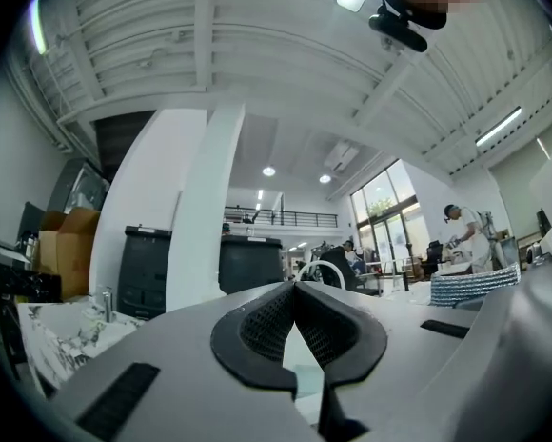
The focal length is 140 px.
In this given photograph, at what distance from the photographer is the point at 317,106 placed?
1353 mm

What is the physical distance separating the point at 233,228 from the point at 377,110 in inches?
228.72

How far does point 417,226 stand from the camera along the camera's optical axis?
3258mm

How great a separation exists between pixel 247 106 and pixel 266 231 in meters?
5.115

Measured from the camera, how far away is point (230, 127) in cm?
95.4

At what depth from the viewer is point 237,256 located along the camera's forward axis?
0.985m

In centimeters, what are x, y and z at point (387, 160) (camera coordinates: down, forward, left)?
(-218.5, 408.9, -405.1)

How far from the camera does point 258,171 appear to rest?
5876mm

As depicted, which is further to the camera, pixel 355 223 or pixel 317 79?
pixel 355 223

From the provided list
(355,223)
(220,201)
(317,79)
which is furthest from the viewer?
(355,223)

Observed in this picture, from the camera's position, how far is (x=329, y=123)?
54.80 inches

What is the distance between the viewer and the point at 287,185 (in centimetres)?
637.9

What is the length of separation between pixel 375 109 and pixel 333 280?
2166mm

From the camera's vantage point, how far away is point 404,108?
1180 millimetres

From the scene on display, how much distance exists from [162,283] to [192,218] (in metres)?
0.537

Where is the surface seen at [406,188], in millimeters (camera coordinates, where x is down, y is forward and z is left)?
(-1047, 3601, -4316)

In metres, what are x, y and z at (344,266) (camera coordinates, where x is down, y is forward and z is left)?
(0.498, 1.422, -0.724)

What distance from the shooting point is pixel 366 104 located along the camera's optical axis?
48.34 inches

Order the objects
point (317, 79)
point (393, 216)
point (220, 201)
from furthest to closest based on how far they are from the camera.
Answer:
point (393, 216) → point (317, 79) → point (220, 201)

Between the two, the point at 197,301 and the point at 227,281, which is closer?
the point at 197,301

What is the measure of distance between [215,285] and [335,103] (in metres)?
2.141

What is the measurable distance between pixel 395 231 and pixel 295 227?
4008 millimetres

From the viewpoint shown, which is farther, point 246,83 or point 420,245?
point 420,245
